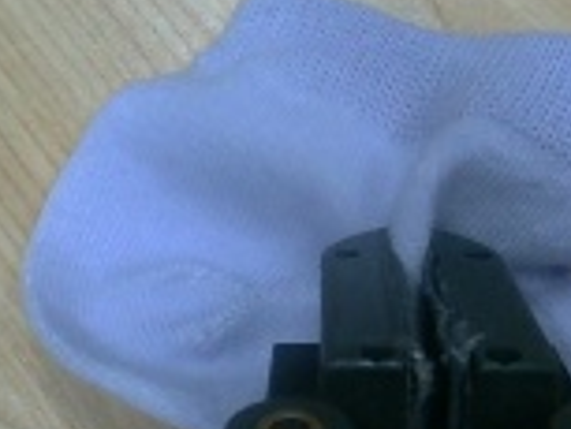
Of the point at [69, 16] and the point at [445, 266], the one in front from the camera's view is the point at [445, 266].
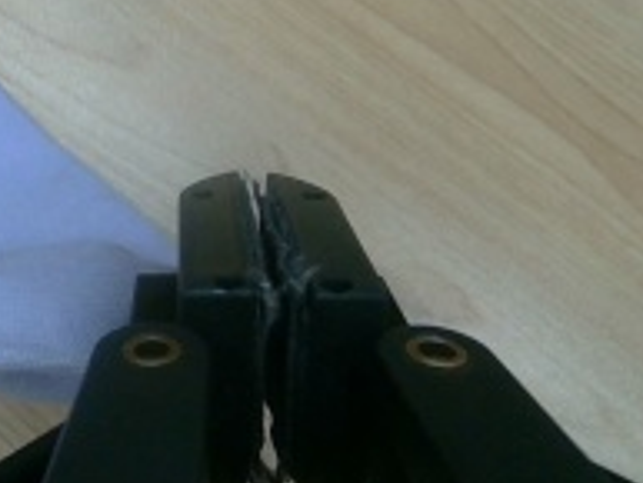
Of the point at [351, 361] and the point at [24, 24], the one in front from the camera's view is the point at [351, 361].
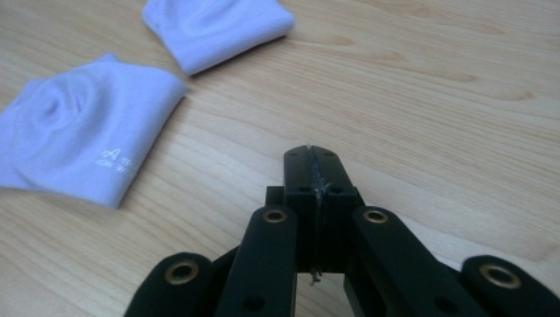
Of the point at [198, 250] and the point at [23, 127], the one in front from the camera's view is the point at [198, 250].
